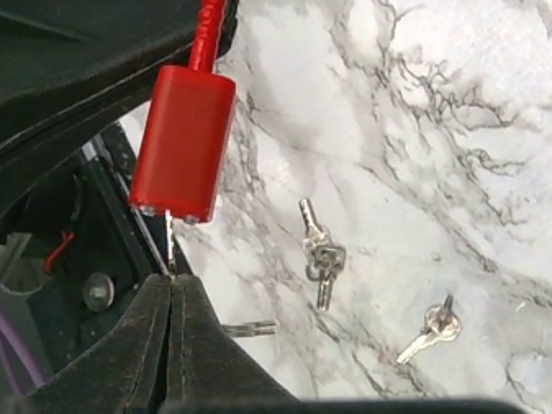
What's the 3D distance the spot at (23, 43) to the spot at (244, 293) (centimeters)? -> roughly 30.1 cm
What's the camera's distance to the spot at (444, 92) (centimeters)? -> I'd say 39.3 cm.
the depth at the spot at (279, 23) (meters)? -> It's 0.446 m away.
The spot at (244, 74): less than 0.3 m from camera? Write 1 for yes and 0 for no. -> 0
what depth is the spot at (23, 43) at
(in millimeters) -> Looks like 157 mm.
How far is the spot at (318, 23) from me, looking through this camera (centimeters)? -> Roughly 43.3 cm.
